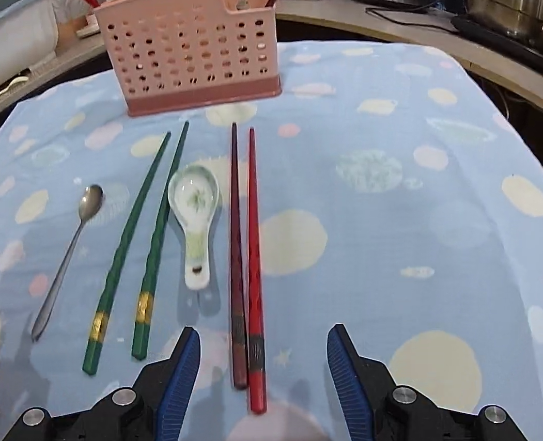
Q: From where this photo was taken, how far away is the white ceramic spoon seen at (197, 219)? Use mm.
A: 215 millimeters
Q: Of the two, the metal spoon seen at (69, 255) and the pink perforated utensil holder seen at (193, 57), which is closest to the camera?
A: the metal spoon
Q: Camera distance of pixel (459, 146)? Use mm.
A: 247 millimeters
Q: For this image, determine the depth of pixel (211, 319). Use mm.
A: 168 millimeters
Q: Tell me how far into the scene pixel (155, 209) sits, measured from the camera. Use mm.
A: 234 millimeters
